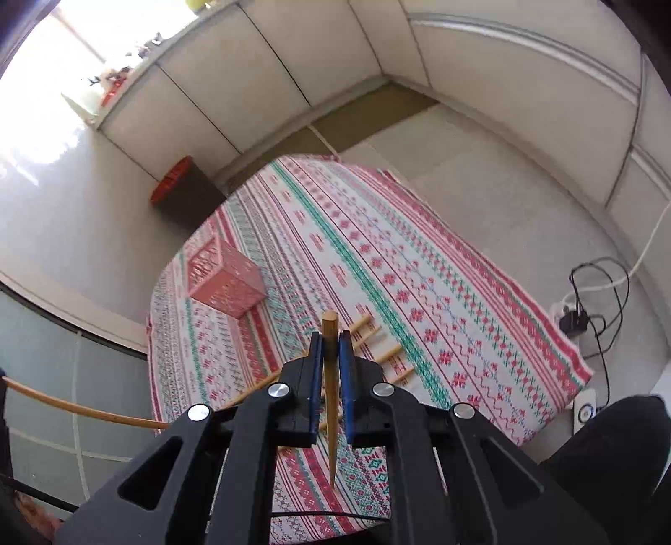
Query: Camera-to-point at x=274, y=73 range (cm)?
Result: About 83.6 centimeters.
Query: Ranking the point at x=395, y=412 and the point at x=265, y=226 by distance from the camera, which comes out farther?
Result: The point at x=265, y=226.
Query: Distance of the point at x=544, y=211 from the lens (cm)?
Result: About 47.4 centimeters.
Query: Given the point at x=201, y=141 and the point at x=111, y=266, return the one closer to the camera.
Result: The point at x=111, y=266.
Query: Tell me the distance between the camera and the point at x=195, y=186. Use cm.
Result: About 89.8 centimeters.
